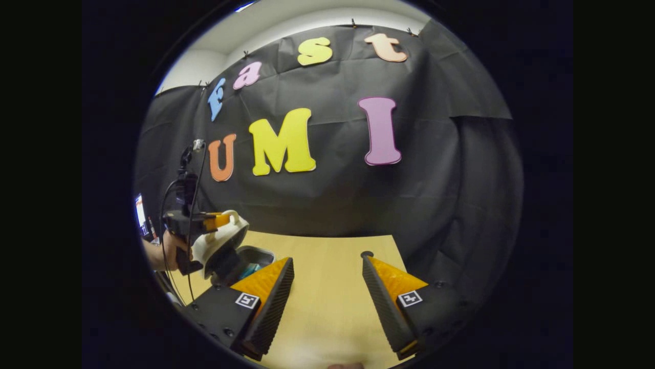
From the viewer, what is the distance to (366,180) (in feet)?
2.235

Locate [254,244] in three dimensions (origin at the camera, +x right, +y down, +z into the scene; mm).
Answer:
(-408, 347, 740)

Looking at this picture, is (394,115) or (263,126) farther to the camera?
(263,126)

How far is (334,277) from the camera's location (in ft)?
1.605

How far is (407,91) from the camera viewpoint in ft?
1.830

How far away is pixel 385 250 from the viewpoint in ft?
2.022

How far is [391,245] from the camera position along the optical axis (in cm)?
64.7

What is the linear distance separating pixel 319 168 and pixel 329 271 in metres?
0.493

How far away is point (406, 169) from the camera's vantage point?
64.9 cm

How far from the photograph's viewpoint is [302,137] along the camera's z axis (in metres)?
0.707

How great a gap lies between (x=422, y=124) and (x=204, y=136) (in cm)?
141.4

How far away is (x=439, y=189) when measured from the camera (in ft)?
2.119

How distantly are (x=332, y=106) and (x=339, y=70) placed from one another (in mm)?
266

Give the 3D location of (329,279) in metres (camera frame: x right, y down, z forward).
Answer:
(-0.002, 0.371, 0.481)

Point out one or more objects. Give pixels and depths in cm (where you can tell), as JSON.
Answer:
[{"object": "white suitcase", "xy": [227, 245]}, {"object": "counter", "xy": [327, 256], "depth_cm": 62.4}]

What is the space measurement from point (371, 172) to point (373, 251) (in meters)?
0.386

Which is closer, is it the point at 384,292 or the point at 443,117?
the point at 384,292

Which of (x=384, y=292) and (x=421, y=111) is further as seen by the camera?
(x=421, y=111)
